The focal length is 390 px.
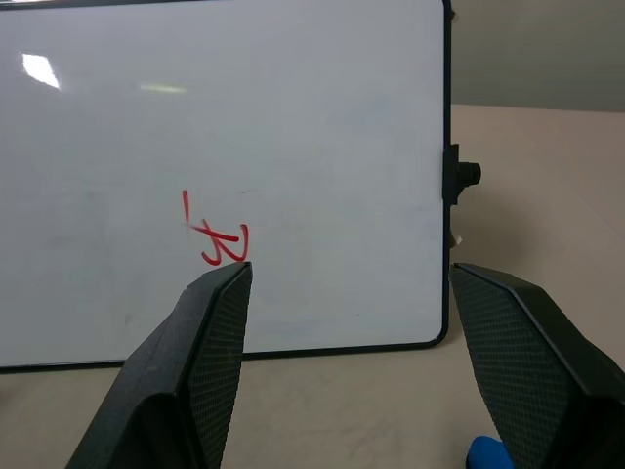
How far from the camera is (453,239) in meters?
0.247

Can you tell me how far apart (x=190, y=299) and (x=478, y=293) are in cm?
6.3

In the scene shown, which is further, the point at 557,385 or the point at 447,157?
the point at 447,157

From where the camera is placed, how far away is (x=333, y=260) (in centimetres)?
24.0

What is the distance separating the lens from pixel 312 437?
20.5cm

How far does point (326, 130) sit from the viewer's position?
0.743 ft

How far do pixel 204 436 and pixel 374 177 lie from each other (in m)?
0.190

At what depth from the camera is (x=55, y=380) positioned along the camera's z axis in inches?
9.47

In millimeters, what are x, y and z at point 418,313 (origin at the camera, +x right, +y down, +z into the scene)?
(71, 50, 246)

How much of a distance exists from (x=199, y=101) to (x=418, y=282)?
172mm

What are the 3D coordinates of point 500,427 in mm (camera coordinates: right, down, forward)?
(39, 39, 78)

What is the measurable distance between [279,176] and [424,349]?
0.474ft

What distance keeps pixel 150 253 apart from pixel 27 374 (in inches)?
4.46

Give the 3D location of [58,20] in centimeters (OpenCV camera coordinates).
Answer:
(-13.8, -11.9, 21.1)

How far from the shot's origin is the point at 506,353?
0.075 meters

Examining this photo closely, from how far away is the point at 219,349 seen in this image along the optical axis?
7.1cm

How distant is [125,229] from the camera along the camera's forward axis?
0.762ft

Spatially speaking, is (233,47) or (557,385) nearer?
(557,385)

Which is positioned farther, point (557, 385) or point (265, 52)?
point (265, 52)

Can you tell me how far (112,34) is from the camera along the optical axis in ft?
0.698
